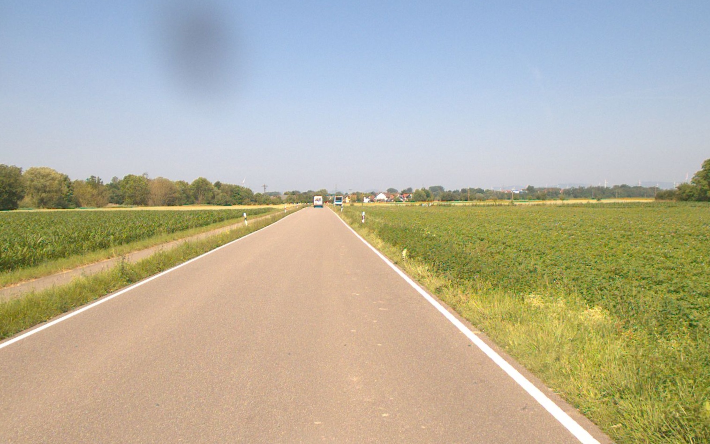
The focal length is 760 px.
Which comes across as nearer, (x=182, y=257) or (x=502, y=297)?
(x=502, y=297)

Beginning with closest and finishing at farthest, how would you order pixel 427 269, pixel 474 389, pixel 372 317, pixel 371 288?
pixel 474 389 → pixel 372 317 → pixel 371 288 → pixel 427 269

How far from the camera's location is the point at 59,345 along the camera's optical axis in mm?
8739

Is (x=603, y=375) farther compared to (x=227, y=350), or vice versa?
(x=227, y=350)

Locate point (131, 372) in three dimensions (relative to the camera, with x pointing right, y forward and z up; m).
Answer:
(-2.10, 7.07, -1.34)

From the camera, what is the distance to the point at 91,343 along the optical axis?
347 inches

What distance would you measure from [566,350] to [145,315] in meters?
6.22

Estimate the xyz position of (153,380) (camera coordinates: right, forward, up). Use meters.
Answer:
(-1.77, 6.64, -1.32)

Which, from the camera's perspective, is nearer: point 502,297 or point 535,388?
point 535,388

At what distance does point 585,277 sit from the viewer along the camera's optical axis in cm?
1371

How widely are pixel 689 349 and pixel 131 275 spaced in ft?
40.1

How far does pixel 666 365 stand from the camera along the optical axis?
5.96 metres

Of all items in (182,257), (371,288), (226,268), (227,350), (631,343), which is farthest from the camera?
(182,257)

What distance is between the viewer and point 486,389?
6.34 meters

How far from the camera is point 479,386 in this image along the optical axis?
6400 mm

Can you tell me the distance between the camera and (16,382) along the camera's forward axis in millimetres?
6846

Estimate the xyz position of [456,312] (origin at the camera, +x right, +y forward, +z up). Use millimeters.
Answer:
(1439, 10869, -1222)

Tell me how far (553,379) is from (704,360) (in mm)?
1230

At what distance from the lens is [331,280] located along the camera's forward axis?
14990 mm

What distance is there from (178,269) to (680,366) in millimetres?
15176

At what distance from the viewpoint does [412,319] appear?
9.98m

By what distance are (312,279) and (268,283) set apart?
3.70ft

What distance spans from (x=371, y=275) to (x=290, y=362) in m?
8.88
